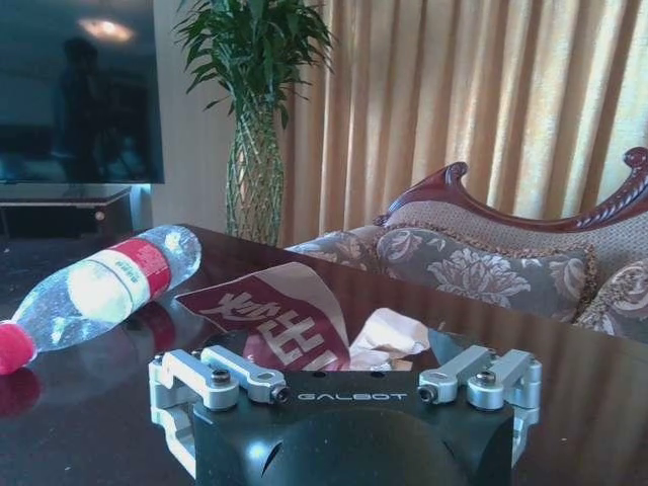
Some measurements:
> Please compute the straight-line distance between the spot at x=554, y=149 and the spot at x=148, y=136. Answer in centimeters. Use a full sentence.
A string stretched from the spot at x=554, y=149 to the spot at x=148, y=136 would measure 206.5 centimeters.
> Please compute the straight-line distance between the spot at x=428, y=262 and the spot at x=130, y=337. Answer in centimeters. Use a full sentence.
A string stretched from the spot at x=428, y=262 to the spot at x=130, y=337 would measure 118.4 centimeters.
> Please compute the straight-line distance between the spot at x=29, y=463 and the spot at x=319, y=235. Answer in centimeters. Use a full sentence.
A string stretched from the spot at x=29, y=463 to the spot at x=319, y=235 would measure 250.5 centimeters.
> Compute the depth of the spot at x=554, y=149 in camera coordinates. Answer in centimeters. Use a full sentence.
The range from the camera to the spot at x=554, y=149 is 179.9 centimeters.
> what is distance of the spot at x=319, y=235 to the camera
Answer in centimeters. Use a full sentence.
Along the camera's viewing axis, the spot at x=319, y=235 is 269.1 centimeters out.
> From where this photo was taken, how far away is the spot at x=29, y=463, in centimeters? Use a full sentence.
The z-distance from the camera to the spot at x=29, y=463 is 19.7 centimeters.
